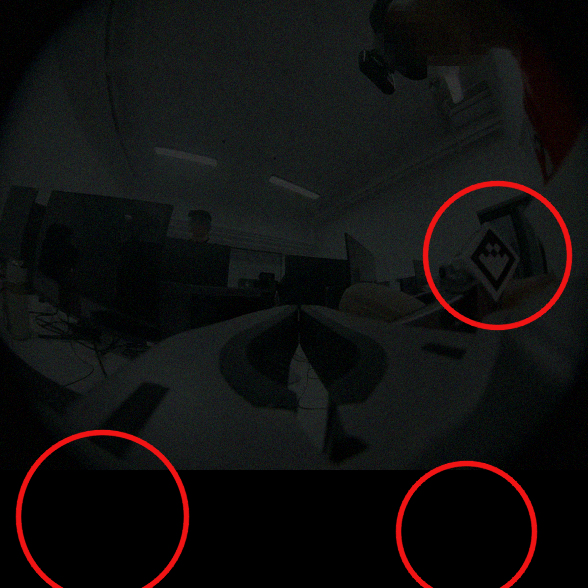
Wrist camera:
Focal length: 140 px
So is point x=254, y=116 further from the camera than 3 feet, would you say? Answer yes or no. Yes.
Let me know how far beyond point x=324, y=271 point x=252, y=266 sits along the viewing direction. ~8.1 feet.
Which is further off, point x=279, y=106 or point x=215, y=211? Point x=215, y=211.
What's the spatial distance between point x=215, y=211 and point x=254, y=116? ~7.3 feet.
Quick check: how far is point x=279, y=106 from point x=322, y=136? ~2.9 feet.
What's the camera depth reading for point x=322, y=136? ~7.1 feet.
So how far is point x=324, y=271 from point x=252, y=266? ~9.4 feet.
